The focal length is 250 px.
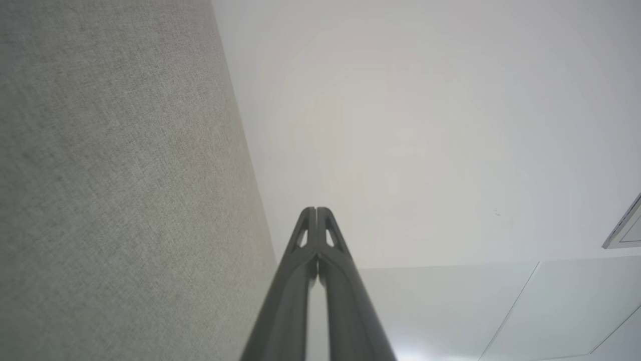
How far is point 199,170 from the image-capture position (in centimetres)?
25.1

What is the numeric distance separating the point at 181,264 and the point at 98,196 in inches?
3.69

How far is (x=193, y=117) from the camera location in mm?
246

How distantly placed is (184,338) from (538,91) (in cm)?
61.0

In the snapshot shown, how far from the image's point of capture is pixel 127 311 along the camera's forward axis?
0.517 feet

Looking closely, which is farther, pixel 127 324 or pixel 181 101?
pixel 181 101

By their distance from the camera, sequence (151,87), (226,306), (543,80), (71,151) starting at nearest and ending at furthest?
(71,151)
(151,87)
(226,306)
(543,80)

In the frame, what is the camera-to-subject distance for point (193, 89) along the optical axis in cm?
25.1

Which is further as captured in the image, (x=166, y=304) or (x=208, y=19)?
(x=208, y=19)

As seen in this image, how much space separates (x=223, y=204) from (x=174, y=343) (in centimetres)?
15.4

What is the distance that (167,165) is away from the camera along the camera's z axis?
201mm

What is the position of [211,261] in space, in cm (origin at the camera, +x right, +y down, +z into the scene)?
(-11.9, 7.5, 26.1)

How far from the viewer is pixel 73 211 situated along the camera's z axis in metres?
0.126

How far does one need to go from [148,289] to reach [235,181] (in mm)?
193

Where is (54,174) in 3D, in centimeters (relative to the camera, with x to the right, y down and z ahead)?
(-13.7, -0.9, 11.8)

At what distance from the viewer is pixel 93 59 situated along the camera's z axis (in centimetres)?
13.9

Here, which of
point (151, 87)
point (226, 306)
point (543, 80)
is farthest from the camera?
point (543, 80)

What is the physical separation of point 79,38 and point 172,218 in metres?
0.132

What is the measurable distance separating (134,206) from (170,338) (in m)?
0.114

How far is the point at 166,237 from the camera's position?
0.638 feet

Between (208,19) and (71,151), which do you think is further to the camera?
(208,19)

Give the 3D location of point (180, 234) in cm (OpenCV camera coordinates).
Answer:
(-12.4, 3.7, 21.1)

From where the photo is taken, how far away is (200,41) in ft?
0.896
